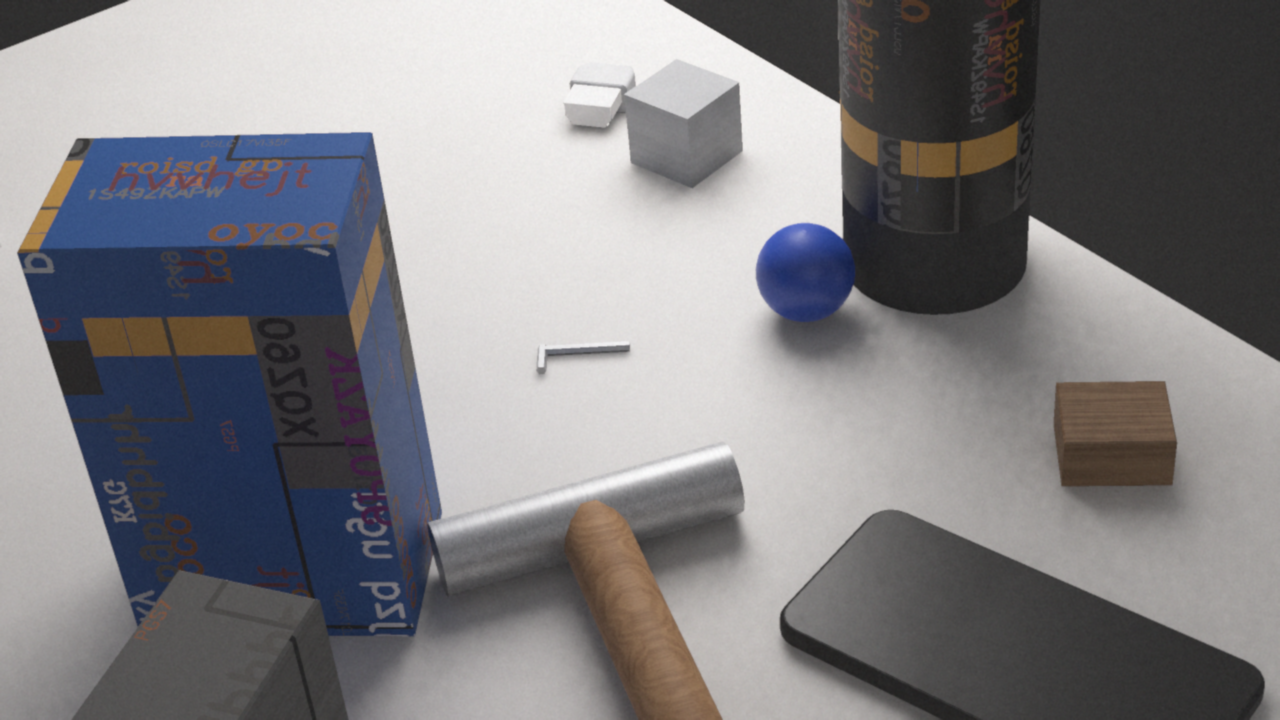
Query: which one closer to camera, the phone at pixel 1000,636 or the ball at pixel 805,272?
Result: phone
Query: How far away from the viewer does the block at pixel 1114,433 sit, in centimeters? No need to be exact. Just the number.
Result: 75
Query: what is distance of the hammer at pixel 606,561 to the camera
Use centimeters. No need to be exact. Just the number.
Result: 71
Query: Estimate how far from the lens the spot at pixel 1100,697 is. Use centimeters. No need to be exact. Just the number.
Result: 67
Query: which is nearer, the spot at pixel 915,289 or the spot at pixel 372,489
Result: spot at pixel 372,489
